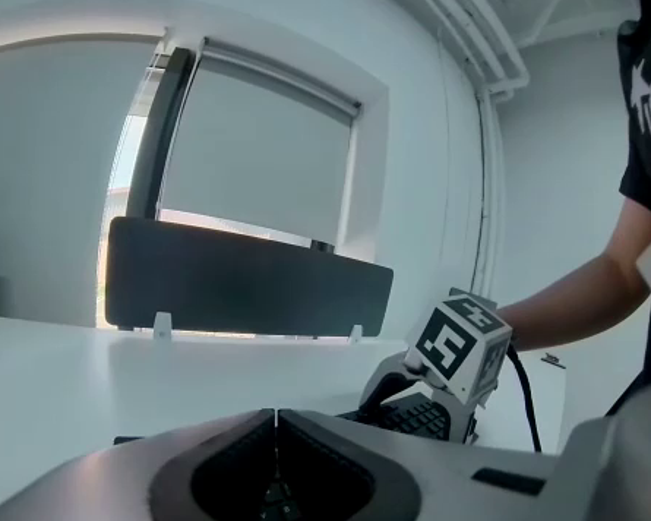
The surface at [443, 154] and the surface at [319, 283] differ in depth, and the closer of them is the surface at [319, 283].
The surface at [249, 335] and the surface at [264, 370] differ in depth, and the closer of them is the surface at [264, 370].
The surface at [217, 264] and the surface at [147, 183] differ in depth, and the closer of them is the surface at [217, 264].
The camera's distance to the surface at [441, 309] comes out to 21.6 cm.
